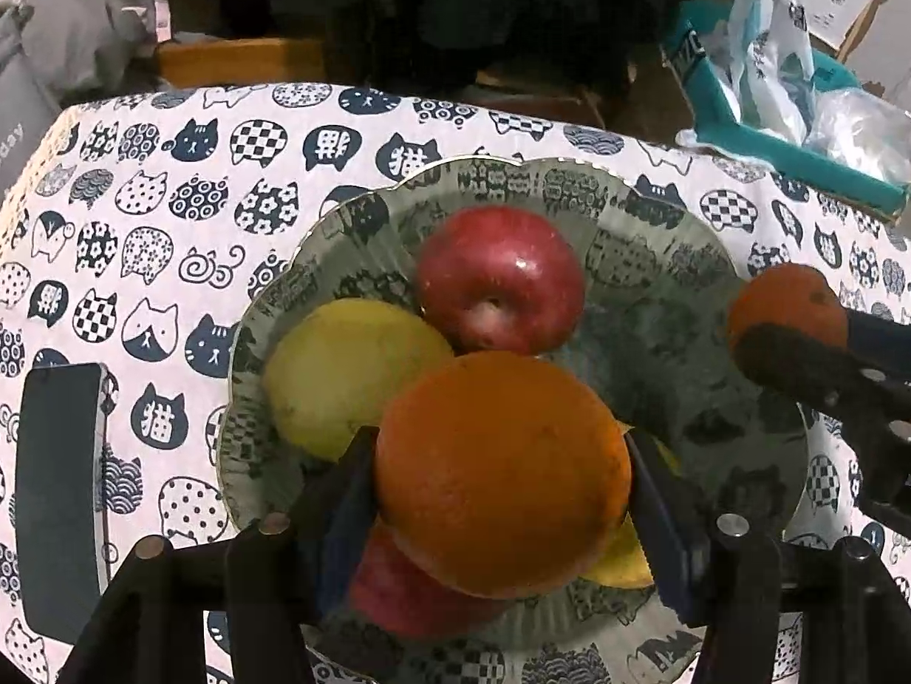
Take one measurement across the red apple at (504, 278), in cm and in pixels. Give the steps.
Physical size ~ 7.0 cm
Endpoints: (417, 273), (585, 284)
Size in pixels = sqrt((585 - 417)**2 + (284 - 273)**2) = 168 px
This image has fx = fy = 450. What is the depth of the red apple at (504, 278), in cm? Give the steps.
Depth = focal length * physical size / size in pixels = 450 * 7.0 / 168 = 18.8 cm
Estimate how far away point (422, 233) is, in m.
0.24
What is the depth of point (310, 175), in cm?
24.1
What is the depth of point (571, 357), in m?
0.23
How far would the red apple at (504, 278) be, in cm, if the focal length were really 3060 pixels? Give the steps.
Depth = focal length * physical size / size in pixels = 3060 * 7.0 / 168 = 127.5 cm
